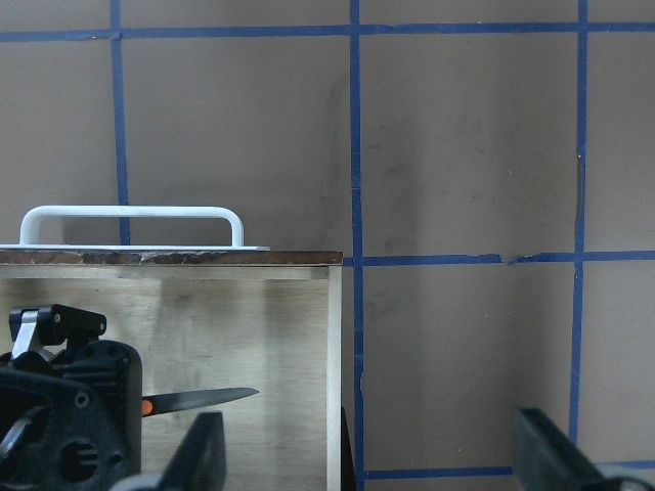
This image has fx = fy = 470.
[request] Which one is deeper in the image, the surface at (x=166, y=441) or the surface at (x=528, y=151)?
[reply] That's the surface at (x=528, y=151).
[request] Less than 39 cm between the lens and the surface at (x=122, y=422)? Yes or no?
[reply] yes
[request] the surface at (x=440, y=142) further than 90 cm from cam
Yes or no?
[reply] no
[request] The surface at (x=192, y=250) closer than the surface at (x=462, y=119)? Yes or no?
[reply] yes
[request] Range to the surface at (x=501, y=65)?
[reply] Looks like 49.5 cm.
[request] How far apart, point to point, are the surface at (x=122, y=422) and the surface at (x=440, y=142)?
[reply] Best guess: 40.7 cm.
